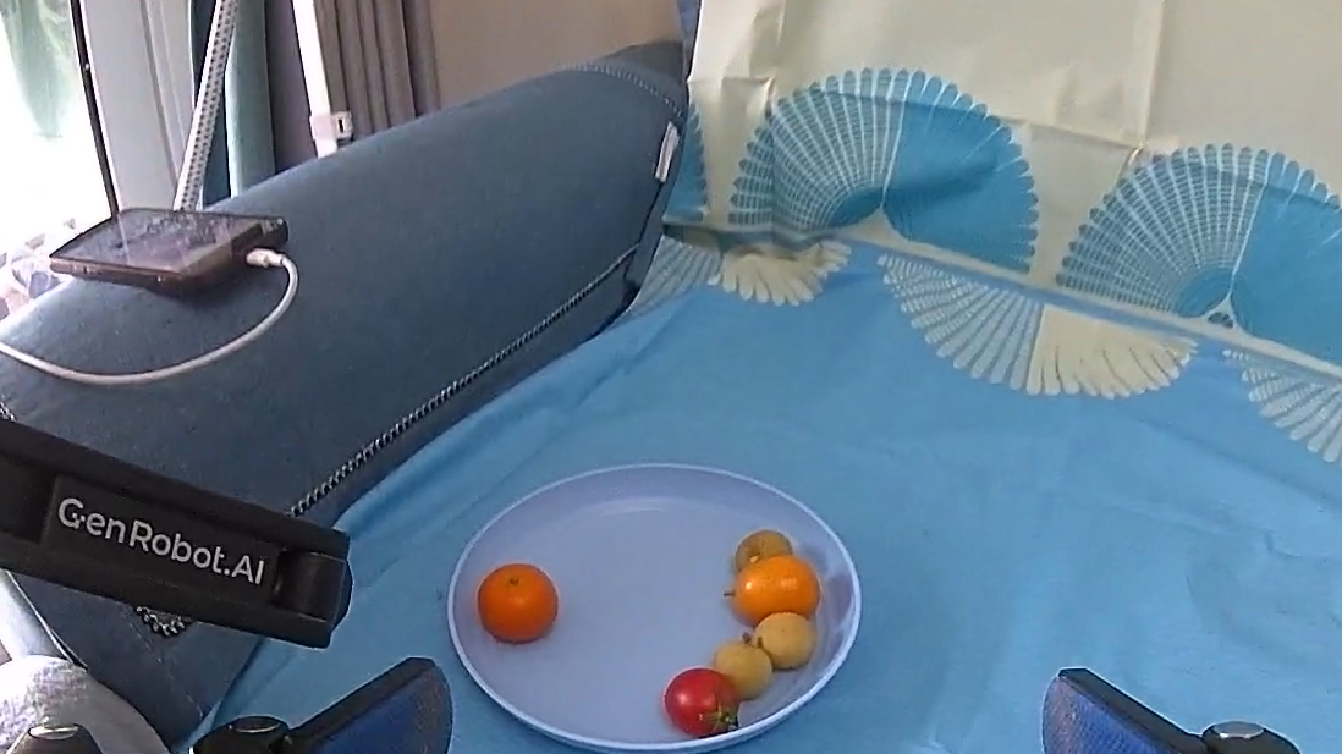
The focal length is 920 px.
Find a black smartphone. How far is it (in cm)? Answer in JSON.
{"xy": [170, 252], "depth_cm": 39.7}
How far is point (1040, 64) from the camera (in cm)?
63.1
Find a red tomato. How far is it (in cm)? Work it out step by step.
Position in the image: (699, 698)
Edge pixels: (664, 702), (738, 702)
Span in pixels = 738 - 664 = 74 px
Real span ~ 3.1 cm
Depth = focal length * real span / span in pixels = 920 * 3.1 / 74 = 38.5 cm
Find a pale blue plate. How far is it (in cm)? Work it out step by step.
Position in the image: (632, 544)
Edge pixels: (447, 610), (858, 610)
Span in pixels = 858 - 447 = 411 px
Real span ~ 19.0 cm
Depth = focal length * real span / span in pixels = 920 * 19.0 / 411 = 42.5 cm
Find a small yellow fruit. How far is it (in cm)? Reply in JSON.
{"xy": [788, 638], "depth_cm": 39.8}
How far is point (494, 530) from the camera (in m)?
0.446
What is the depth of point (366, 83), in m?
0.955
